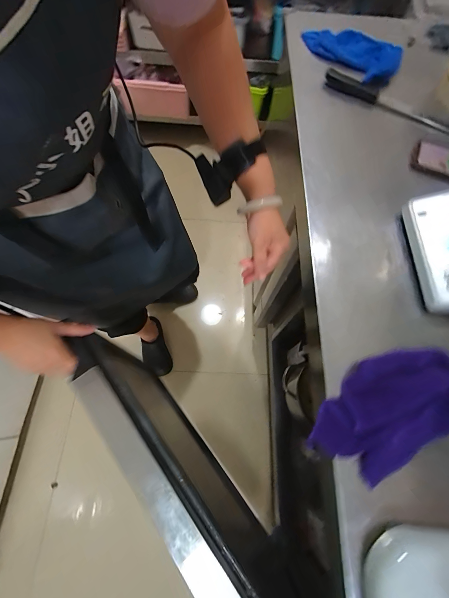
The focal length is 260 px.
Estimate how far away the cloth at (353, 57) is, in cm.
63.6
